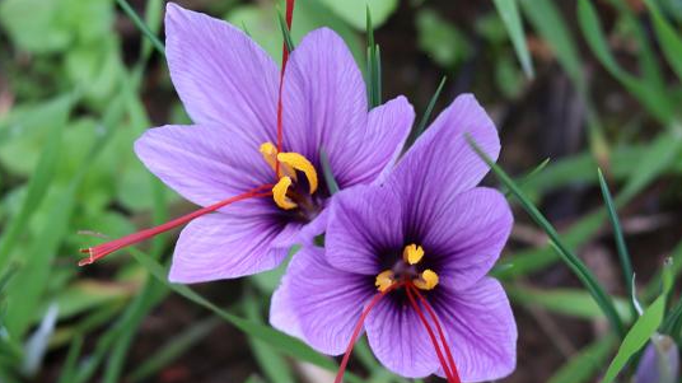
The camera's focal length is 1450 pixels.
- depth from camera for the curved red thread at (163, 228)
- That's 0.203 m.
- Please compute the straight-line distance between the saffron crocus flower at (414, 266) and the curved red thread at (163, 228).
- I get 0.038 m.
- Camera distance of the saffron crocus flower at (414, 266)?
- About 0.215 m.
